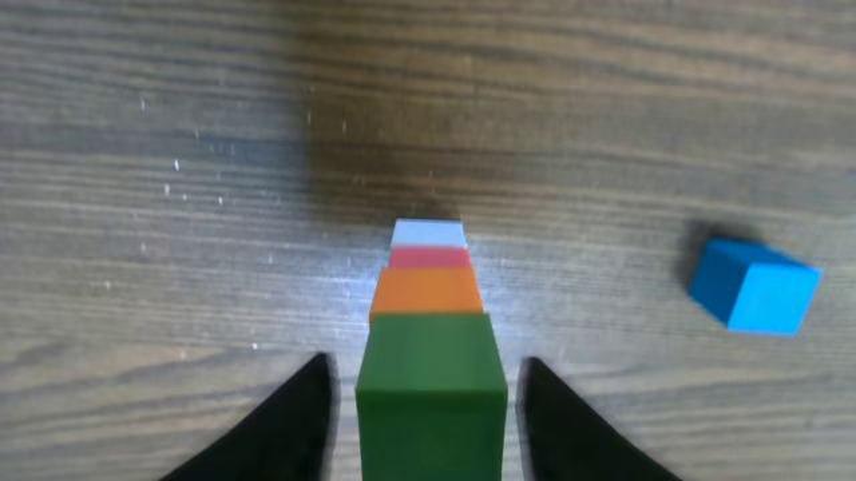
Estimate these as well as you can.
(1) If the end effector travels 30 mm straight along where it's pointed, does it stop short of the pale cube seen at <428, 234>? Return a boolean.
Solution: true
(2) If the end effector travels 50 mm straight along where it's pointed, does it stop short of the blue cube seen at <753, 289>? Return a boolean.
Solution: true
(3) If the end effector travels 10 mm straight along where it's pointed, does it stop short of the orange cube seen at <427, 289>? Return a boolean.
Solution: true
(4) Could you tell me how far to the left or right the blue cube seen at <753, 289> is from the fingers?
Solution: 111 mm right, roughly.
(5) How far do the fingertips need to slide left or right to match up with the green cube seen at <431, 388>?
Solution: About 1 mm right, I think.
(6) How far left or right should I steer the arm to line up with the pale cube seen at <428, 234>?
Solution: Best guess: 4 mm left.
